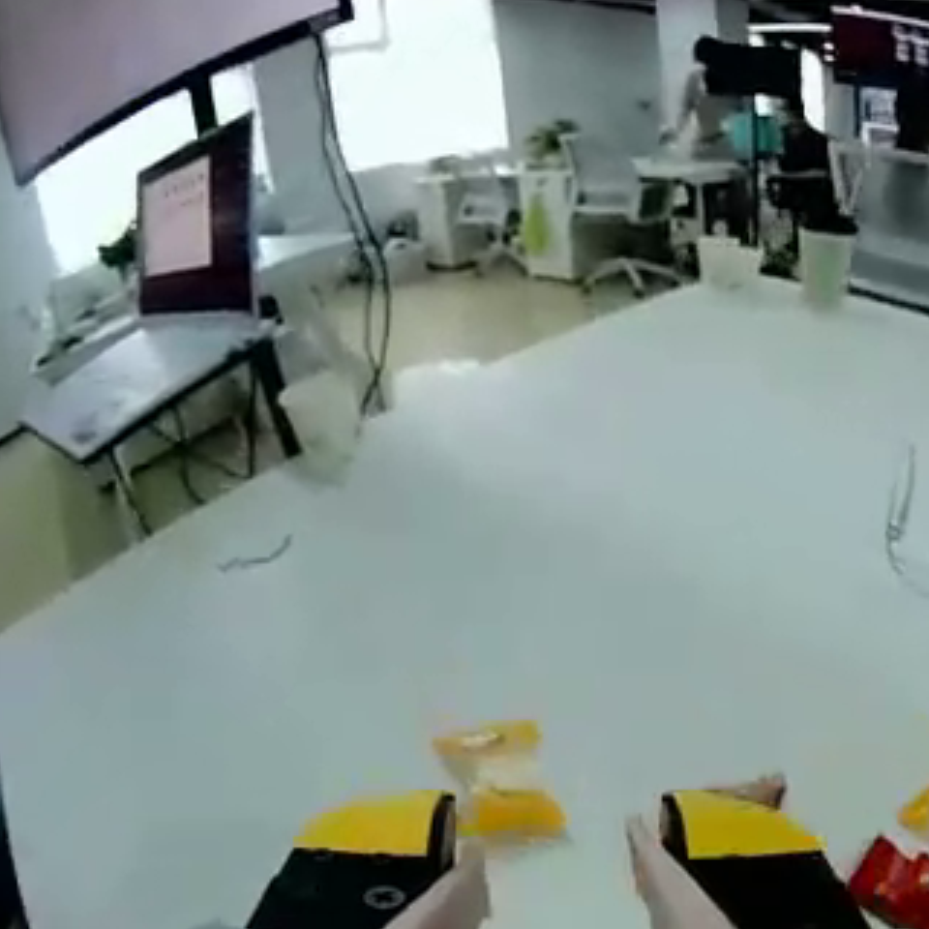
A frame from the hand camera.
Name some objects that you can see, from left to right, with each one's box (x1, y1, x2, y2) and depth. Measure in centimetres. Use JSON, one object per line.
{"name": "large flat screen", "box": [139, 116, 255, 314], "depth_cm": 58.1}
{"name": "white paper cup", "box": [279, 369, 360, 482], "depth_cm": 49.0}
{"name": "yellow wrapped snack", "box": [433, 720, 566, 842], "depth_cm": 24.7}
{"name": "white office chair", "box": [456, 160, 528, 273], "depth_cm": 395.3}
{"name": "white office chair", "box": [560, 134, 682, 296], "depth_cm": 317.2}
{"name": "white paper cup", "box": [697, 235, 761, 290], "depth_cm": 83.0}
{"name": "white paper cup", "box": [798, 229, 851, 311], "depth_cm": 72.4}

